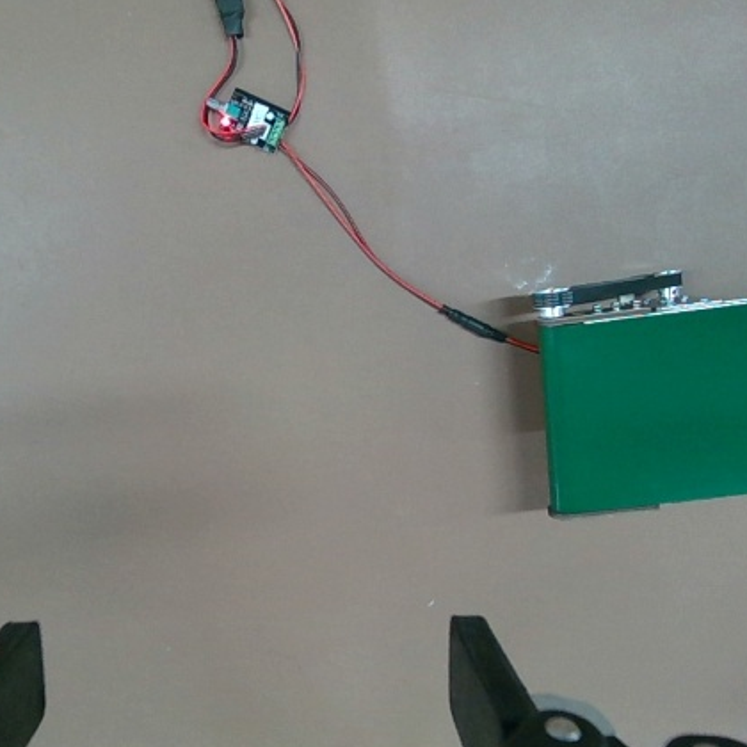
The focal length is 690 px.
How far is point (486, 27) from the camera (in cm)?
54.0
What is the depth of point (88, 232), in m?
0.579
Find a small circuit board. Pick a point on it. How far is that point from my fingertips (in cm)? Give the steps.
Where the fingertips would meet: at (250, 634), depth: about 16.4 cm
Small circuit board: at (249, 112), depth: about 54.7 cm
Forward = object depth - fingertip depth = 54.7 - 16.4 = 38.3 cm
Right of the fingertips: about -2.4 cm
Down from the fingertips: about -27.0 cm
Distance = sqrt(forward^2 + right^2 + down^2) = sqrt(38.3^2 + (-2.4)^2 + (-27.0)^2) = 46.9 cm
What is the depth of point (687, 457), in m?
0.521
